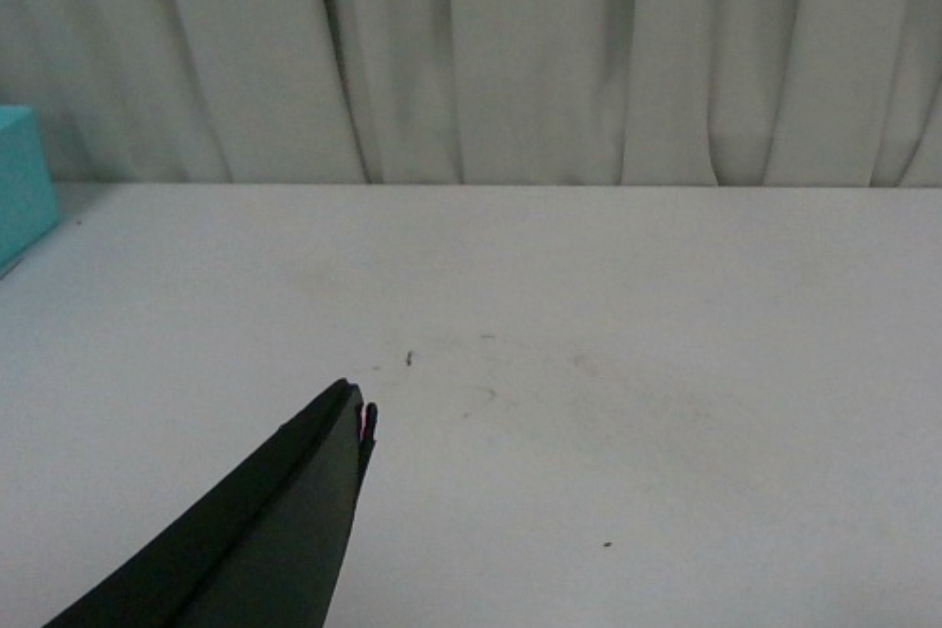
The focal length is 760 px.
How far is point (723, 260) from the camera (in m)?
0.592
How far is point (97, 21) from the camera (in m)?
0.576
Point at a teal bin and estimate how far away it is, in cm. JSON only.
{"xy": [12, 202], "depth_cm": 58.2}
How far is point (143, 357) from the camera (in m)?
0.495
